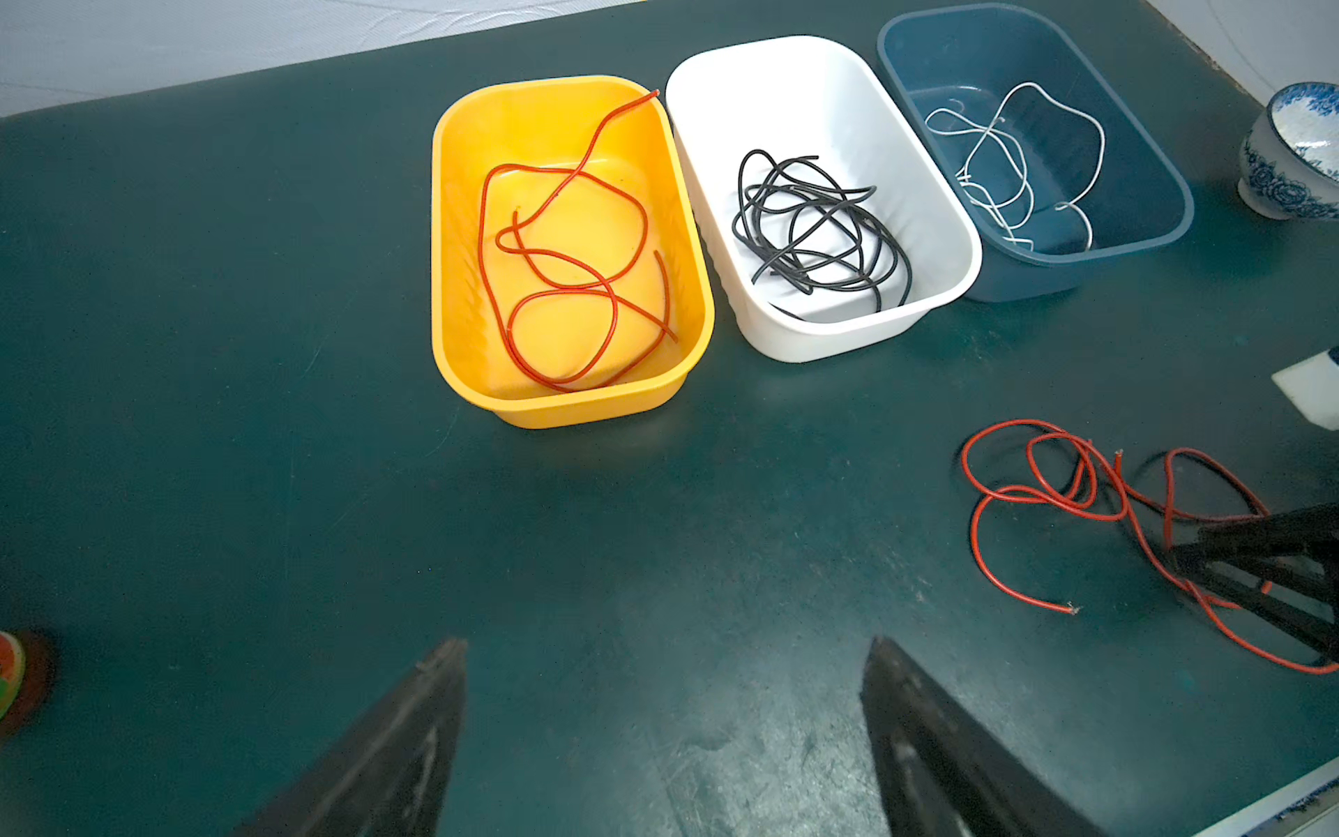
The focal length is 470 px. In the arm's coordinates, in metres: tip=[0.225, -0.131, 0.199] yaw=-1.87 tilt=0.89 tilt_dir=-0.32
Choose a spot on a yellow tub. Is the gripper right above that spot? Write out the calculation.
Yellow tub: at (527, 123)
Where the gripper would land: (646, 644)
Gap right in the image ≈ -0.094 m
Gap up in the image ≈ 0.342 m
Image right, in the arm's axes = (cos(yaw), sin(yaw)) = (cos(-1.87), sin(-1.87)) = (-0.295, -0.956)
Image up, in the arm's axes = (-sin(yaw), cos(yaw)) = (0.956, -0.295)
Move = gap right * image right + gap up * image up = -0.094 * (-0.295, -0.956) + 0.342 * (0.956, -0.295) = (0.355, -0.011) m
New position = tip + move = (0.225, -0.131) + (0.355, -0.011) = (0.580, -0.142) m
Distance to move = sqrt(0.355^2 + (-0.011)^2) = 0.355 m
Lined up (within 0.02 m)? 0.355 >= 0.02, so no
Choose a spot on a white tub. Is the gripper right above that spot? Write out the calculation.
White tub: at (792, 97)
Where the gripper would land: (646, 644)
Gap right in the image ≈ 0.123 m
Gap up in the image ≈ 0.397 m
Image right, in the arm's axes = (cos(yaw), sin(yaw)) = (cos(-1.87), sin(-1.87)) = (-0.295, -0.956)
Image up, in the arm's axes = (-sin(yaw), cos(yaw)) = (0.956, -0.295)
Move = gap right * image right + gap up * image up = 0.123 * (-0.295, -0.956) + 0.397 * (0.956, -0.295) = (0.343, -0.235) m
New position = tip + move = (0.225, -0.131) + (0.343, -0.235) = (0.568, -0.366) m
Distance to move = sqrt(0.343^2 + (-0.235)^2) = 0.416 m
Lined up (within 0.02 m)? 0.416 >= 0.02, so no
